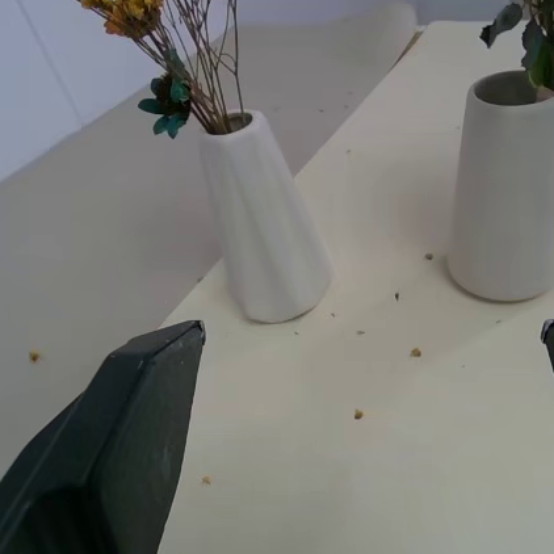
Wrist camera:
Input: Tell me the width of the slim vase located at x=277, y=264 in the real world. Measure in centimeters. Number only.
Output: 6.2
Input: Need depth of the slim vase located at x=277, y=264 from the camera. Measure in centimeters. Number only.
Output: 35.4
